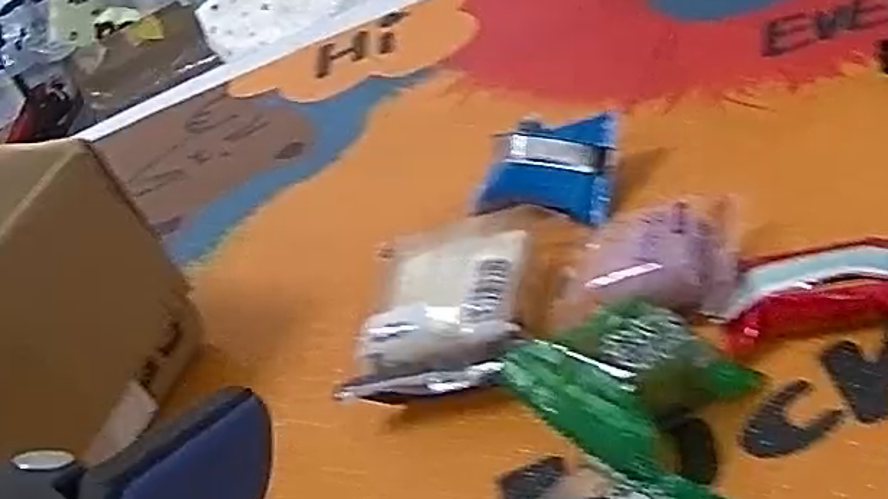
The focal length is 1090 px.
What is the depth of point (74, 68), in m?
1.829
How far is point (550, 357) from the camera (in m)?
0.299
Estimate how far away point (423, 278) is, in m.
0.360
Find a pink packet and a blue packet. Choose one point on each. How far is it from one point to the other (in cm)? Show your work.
Pink packet: pixel (658, 253), depth: about 33.3 cm
Blue packet: pixel (550, 167), depth: about 39.8 cm
Difference in the image plane: about 4.3 cm
Depth difference = 39.8 - 33.3 = 6.5 cm
Straight-line distance = sqrt(difference in the image plane^2 + depth difference^2) = sqrt(4.3^2 + 6.5^2) = 7.8 cm
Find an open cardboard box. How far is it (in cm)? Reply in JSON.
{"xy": [33, 289], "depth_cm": 34.2}
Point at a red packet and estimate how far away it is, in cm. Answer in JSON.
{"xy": [843, 292], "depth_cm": 30.6}
